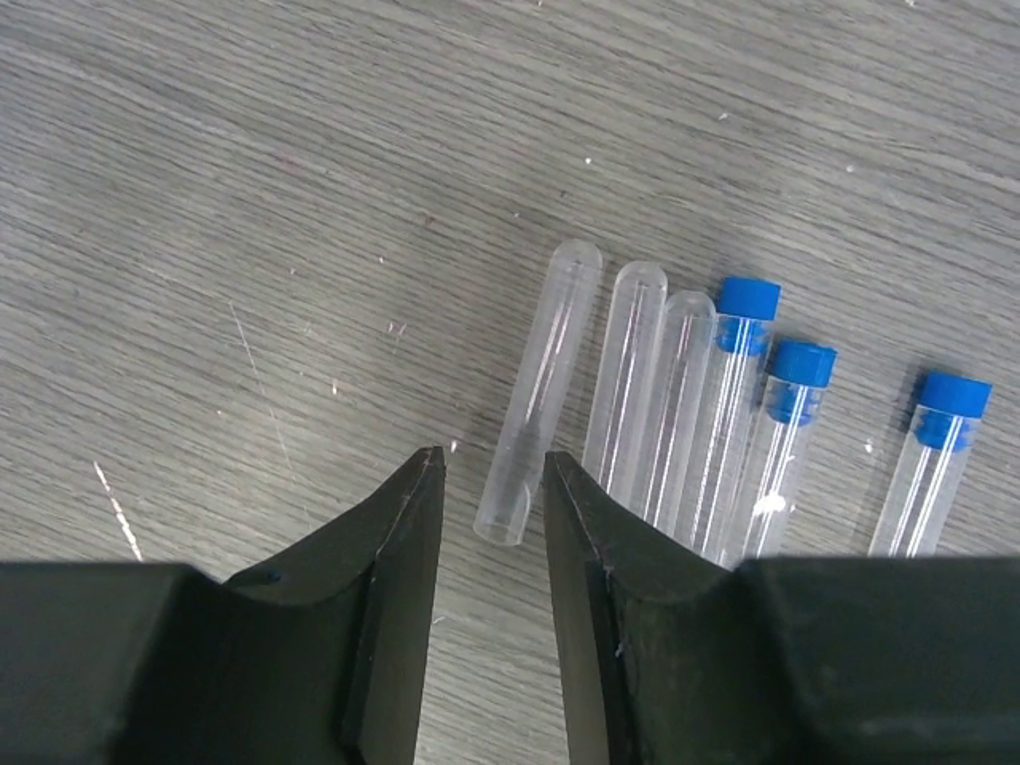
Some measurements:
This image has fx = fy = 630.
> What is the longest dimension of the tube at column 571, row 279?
8.1 centimetres
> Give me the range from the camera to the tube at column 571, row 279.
15.4 centimetres
